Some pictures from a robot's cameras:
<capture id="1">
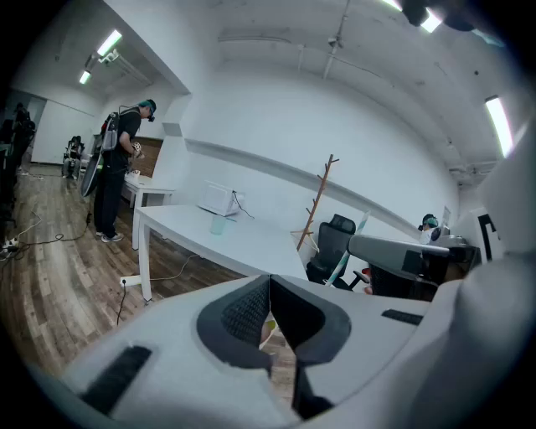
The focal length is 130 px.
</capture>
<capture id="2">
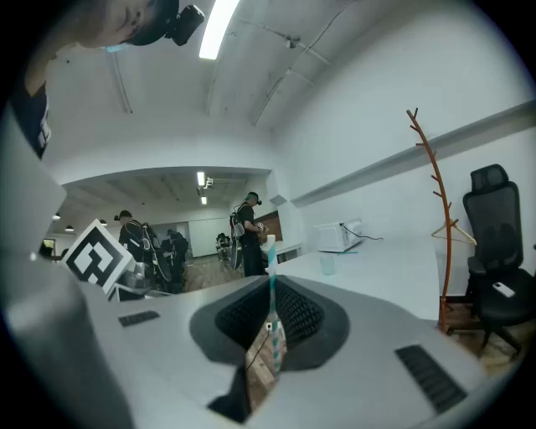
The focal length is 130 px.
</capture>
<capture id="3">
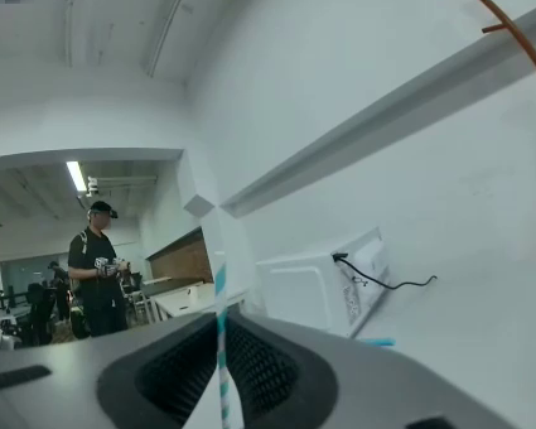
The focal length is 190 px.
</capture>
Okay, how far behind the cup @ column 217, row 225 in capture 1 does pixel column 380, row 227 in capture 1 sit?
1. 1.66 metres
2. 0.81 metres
2. 0.81 metres
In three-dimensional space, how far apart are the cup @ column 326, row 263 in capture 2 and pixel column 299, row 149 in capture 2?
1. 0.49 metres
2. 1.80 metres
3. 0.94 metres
2. 1.80 metres
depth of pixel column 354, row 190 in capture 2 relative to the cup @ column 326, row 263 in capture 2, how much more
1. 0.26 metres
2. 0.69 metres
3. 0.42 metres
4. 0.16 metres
2. 0.69 metres
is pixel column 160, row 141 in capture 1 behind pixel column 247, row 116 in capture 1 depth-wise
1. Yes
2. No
1. Yes
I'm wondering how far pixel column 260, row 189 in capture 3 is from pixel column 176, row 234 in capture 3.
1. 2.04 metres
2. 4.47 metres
1. 2.04 metres
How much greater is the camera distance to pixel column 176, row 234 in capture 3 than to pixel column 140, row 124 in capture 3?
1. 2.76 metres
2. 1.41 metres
2. 1.41 metres
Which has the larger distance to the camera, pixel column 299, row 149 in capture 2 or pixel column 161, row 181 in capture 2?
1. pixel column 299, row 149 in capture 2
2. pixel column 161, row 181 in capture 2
2. pixel column 161, row 181 in capture 2
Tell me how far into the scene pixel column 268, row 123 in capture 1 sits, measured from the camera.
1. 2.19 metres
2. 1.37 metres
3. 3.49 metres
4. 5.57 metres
2. 1.37 metres
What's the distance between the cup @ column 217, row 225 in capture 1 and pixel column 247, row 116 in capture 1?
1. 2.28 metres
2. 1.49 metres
2. 1.49 metres
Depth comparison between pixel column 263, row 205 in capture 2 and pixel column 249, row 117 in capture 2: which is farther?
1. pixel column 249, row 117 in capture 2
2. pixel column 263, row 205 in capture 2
2. pixel column 263, row 205 in capture 2
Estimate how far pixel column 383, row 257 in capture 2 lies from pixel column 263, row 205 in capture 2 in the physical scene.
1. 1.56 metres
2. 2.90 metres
2. 2.90 metres
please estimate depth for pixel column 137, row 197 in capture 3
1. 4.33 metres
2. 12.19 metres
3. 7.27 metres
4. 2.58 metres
1. 4.33 metres
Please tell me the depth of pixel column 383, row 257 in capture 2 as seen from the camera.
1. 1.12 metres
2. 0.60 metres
2. 0.60 metres
